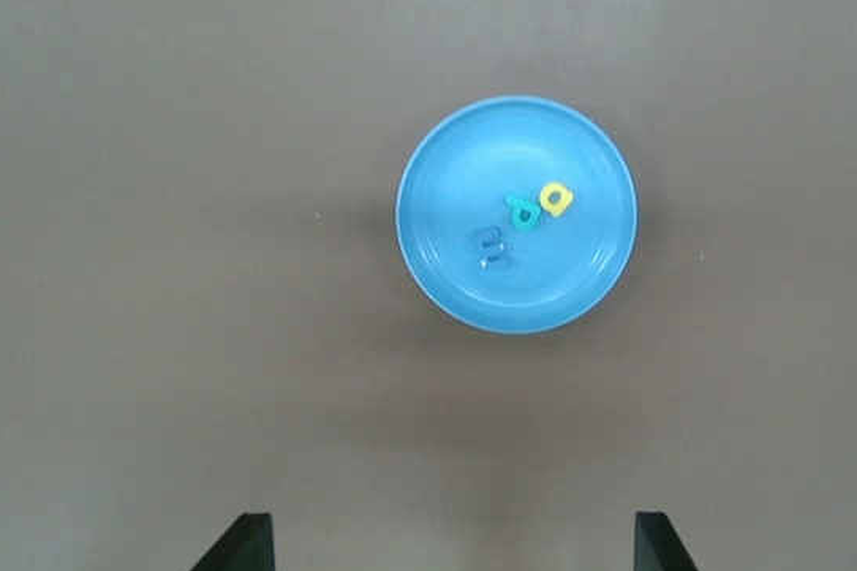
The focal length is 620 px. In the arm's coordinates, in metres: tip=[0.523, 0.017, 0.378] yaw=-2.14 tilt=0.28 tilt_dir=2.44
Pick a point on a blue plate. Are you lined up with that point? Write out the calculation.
Blue plate: pixel (516, 209)
Where the gripper would land: (497, 208)
Error right in the image ~ 0.016 m
Error up in the image ~ -0.001 m
Image right, in the arm's axes = (cos(yaw), sin(yaw)) = (cos(-2.14), sin(-2.14)) = (-0.539, -0.842)
Image up, in the arm's axes = (-sin(yaw), cos(yaw)) = (0.842, -0.539)
Move = error right * image right + error up * image up = 0.016 * (-0.539, -0.842) + (-0.001) * (0.842, -0.539) = (-0.009, -0.013) m
New position = tip + move = (0.523, 0.017) + (-0.009, -0.013) = (0.514, 0.004) m
Distance to move = sqrt((-0.009)**2 + (-0.013)**2) = 0.016 m
Lined up (within 0.02 m)? 0.016 < 0.02, so yes
